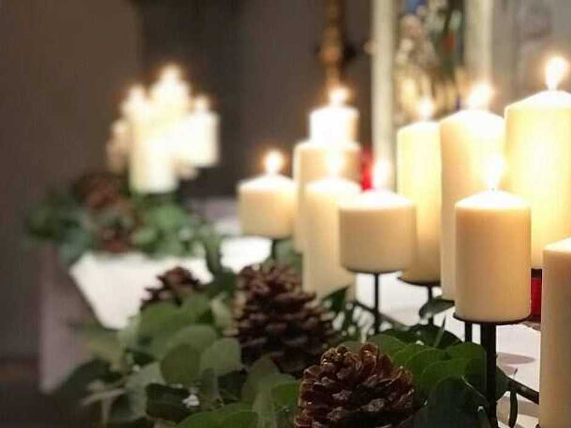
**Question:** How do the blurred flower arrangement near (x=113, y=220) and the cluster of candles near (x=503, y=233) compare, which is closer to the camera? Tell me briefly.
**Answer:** Closer: the cluster of candles

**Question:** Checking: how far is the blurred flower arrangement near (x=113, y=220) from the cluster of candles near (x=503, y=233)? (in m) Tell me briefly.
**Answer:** approx 2.39 metres

